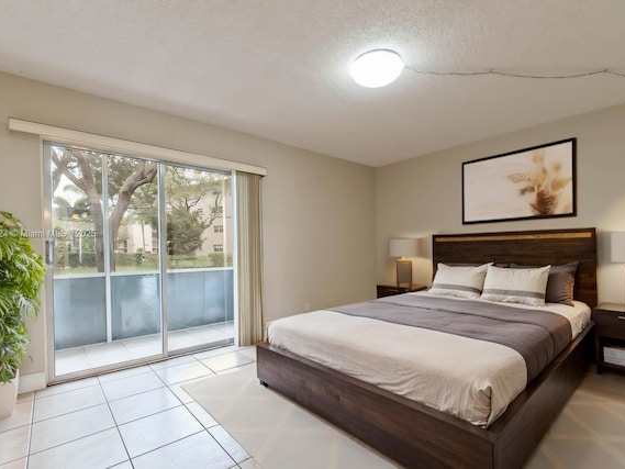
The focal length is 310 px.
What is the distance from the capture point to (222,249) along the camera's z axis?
406cm

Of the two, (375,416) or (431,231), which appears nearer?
(375,416)

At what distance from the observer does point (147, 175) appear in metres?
3.41

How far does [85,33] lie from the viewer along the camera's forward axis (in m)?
2.02

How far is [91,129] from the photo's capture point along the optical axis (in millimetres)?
2850

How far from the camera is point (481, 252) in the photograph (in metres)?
4.04

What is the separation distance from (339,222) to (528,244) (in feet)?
8.16

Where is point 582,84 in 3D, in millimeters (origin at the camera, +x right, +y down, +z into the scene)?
(2350, -1309, 2708)

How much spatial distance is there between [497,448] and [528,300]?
7.07 feet

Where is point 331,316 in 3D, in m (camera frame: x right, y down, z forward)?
(0.16, 0.72, 2.72)

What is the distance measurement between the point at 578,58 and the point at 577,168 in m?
1.52

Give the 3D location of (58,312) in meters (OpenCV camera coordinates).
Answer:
(-2.56, 0.79, 3.12)

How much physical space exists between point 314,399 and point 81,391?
203 centimetres

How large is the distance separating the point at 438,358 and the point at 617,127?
129 inches

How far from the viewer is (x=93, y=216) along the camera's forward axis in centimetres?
320

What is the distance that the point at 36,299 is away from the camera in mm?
2379

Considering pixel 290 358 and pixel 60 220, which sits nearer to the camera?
pixel 290 358

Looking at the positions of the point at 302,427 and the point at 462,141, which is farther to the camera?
the point at 462,141

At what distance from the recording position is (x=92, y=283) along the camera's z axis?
11.1 feet

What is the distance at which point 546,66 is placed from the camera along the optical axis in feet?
7.94

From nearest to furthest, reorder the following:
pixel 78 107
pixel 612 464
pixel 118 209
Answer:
pixel 612 464, pixel 78 107, pixel 118 209

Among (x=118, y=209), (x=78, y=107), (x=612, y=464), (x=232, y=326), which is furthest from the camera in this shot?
(x=232, y=326)

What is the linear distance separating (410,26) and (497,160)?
2.67 metres
